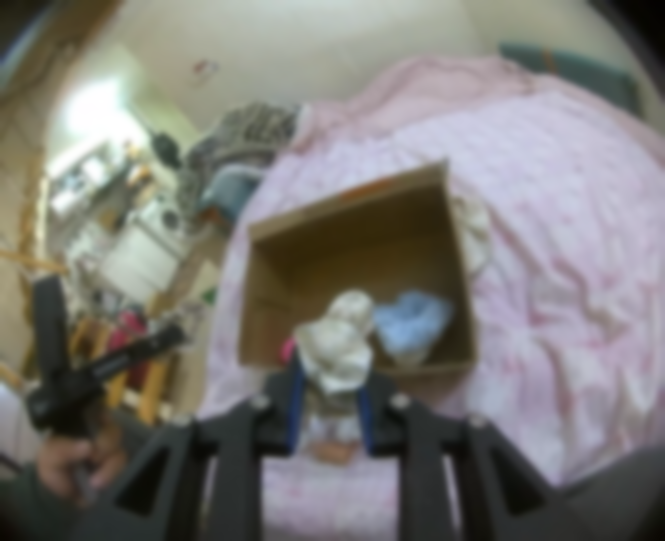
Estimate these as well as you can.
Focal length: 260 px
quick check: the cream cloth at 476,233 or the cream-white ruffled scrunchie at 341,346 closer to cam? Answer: The cream-white ruffled scrunchie
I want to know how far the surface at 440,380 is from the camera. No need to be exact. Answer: 10 inches
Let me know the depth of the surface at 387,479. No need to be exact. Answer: 8 inches
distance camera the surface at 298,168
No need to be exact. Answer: 32 inches
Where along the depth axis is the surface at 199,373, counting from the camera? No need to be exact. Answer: 52 inches
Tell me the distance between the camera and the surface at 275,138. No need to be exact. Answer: 33 inches
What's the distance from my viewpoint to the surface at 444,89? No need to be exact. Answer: 32 inches
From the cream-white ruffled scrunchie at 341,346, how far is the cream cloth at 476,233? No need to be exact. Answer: 13 inches
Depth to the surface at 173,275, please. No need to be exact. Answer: 100 inches
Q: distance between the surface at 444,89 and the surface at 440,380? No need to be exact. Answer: 48 inches
